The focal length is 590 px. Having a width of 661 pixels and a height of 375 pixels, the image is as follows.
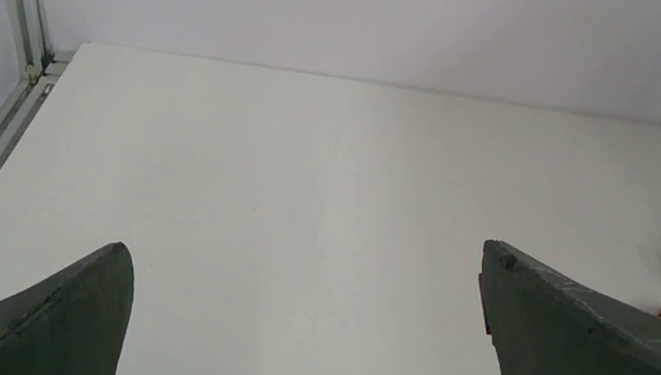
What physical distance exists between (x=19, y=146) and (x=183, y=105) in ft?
0.570

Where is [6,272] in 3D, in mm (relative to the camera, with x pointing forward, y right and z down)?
(464, -261, 68)

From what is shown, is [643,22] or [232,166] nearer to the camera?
[232,166]

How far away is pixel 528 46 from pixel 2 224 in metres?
0.601

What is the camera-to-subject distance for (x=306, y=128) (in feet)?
2.170

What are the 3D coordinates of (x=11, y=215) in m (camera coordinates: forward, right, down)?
(0.507, -0.280, 0.025)

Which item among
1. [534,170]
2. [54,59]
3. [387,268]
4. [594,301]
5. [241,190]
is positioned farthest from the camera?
[54,59]

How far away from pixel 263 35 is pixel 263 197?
241 mm

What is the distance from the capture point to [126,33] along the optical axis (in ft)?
2.341

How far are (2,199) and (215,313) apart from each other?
22.8 cm

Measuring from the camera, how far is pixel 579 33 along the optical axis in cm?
70.9

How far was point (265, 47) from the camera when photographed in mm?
723

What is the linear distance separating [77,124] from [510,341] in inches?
22.63

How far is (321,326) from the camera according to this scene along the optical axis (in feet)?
1.559

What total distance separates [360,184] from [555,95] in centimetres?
32.3

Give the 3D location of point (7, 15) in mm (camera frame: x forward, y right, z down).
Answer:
(661, -370, -196)

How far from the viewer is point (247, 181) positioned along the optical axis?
0.584 m

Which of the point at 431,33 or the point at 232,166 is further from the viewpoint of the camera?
the point at 431,33

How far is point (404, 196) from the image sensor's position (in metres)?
0.604

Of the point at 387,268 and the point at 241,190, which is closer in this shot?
the point at 387,268

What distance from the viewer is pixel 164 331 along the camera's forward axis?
44.8 cm

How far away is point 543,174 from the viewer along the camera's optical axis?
67.2 centimetres

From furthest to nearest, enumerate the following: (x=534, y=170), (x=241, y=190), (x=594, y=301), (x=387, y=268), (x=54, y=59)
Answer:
(x=54, y=59) → (x=534, y=170) → (x=241, y=190) → (x=387, y=268) → (x=594, y=301)
